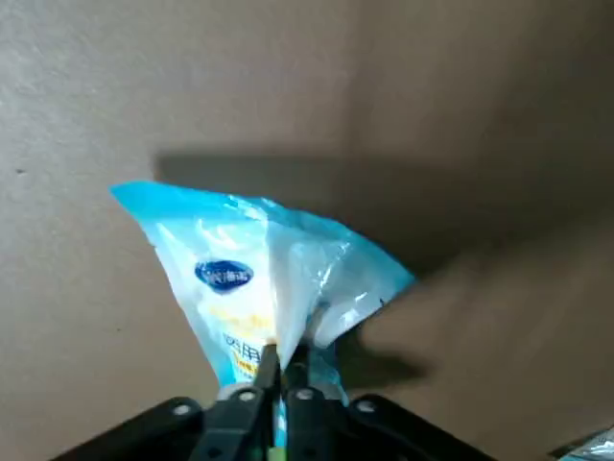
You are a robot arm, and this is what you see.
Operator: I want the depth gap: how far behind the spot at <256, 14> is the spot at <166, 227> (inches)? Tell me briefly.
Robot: The spot at <166, 227> sits 1.5 in further back.
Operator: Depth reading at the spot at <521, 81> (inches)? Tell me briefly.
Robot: 4.1 in or so.
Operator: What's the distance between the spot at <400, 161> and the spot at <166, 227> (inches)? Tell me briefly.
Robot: Just about 3.3 in.
